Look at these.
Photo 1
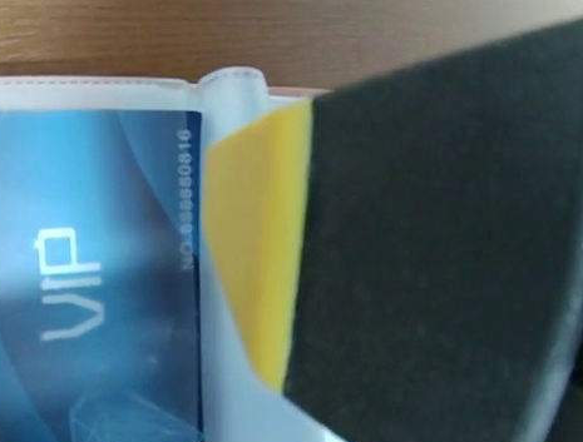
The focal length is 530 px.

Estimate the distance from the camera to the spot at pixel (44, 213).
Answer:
I'd estimate 3.5 inches.
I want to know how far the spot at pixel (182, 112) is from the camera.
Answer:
I'd estimate 4.1 inches.
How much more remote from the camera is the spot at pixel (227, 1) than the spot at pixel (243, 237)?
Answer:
It's 2.1 inches farther away.
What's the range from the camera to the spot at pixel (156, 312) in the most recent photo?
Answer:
Roughly 3.9 inches from the viewpoint.
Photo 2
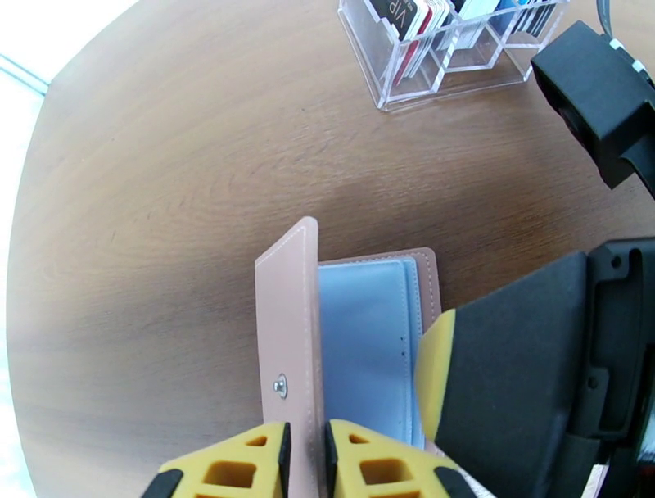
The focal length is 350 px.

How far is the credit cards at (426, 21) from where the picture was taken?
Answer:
Its depth is about 4.7 inches.
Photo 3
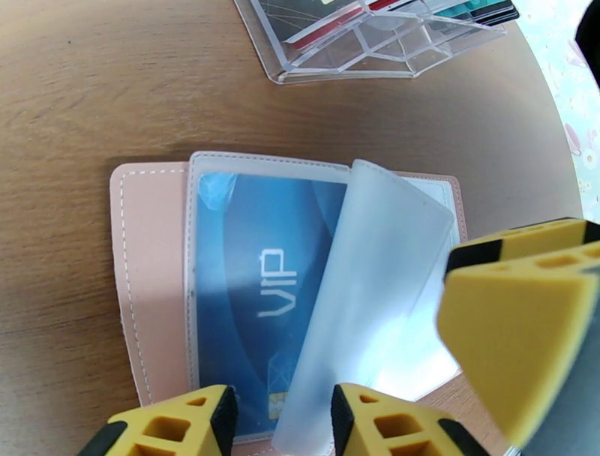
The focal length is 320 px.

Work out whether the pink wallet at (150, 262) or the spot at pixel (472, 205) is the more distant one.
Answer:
That would be the spot at pixel (472, 205).
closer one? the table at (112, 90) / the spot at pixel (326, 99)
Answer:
Should be the table at (112, 90).
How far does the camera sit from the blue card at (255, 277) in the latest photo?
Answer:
It's roughly 3.9 inches from the lens.
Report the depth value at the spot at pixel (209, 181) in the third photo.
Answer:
Its depth is about 3.8 inches.
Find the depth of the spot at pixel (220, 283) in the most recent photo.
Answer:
Close to 3.7 inches.
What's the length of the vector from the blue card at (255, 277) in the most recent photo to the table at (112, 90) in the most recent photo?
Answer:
Around 3.2 inches, point to point.
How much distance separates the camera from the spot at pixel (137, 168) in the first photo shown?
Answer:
3.9 inches or so.
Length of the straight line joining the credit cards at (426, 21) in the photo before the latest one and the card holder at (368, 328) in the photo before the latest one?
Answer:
roughly 5.4 inches
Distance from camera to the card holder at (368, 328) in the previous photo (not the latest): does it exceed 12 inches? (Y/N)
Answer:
N
